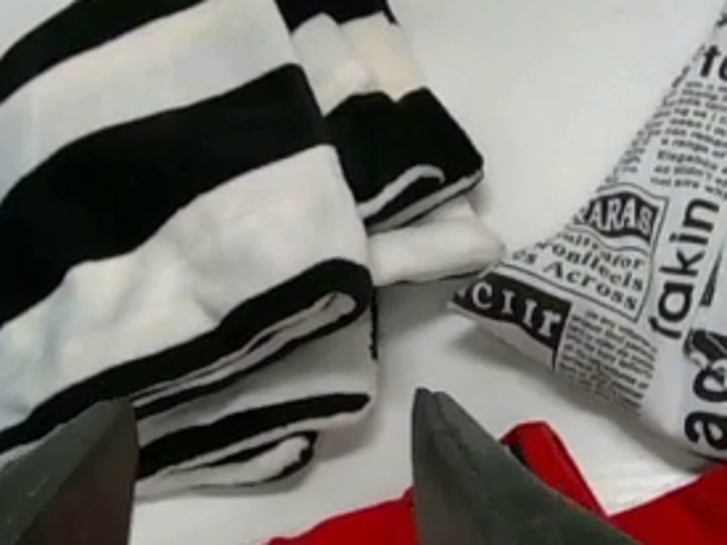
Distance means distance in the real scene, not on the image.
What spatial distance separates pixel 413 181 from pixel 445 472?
0.308m

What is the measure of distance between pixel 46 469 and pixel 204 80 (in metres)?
0.363

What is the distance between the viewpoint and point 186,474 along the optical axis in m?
0.410

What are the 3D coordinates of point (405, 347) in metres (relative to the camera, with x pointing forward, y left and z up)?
(0.421, -0.017, -0.030)

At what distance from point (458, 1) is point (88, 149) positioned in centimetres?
19.1

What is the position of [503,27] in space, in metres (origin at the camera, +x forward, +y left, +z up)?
(0.489, -0.064, 0.113)

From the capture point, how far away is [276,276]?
37.6 cm

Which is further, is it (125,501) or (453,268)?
(453,268)

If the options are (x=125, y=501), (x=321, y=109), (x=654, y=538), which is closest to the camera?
(x=125, y=501)

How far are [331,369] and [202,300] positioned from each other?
0.055 m

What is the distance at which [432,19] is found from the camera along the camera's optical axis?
505 mm

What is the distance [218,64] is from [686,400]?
24.2 cm

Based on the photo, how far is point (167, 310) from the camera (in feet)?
1.311

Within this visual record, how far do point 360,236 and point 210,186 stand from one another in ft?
0.232

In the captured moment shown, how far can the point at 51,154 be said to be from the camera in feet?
1.493

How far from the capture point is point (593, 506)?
351 millimetres

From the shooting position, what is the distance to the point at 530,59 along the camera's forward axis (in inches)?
18.65

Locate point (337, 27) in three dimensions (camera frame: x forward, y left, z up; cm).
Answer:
(46.8, 1.2, 10.9)

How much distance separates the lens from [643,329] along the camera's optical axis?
36.5 cm

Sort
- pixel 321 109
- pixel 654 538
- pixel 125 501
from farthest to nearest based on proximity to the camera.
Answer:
pixel 321 109 → pixel 654 538 → pixel 125 501

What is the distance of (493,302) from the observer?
0.383 m

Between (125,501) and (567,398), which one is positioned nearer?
(125,501)

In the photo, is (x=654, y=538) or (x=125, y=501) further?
(x=654, y=538)
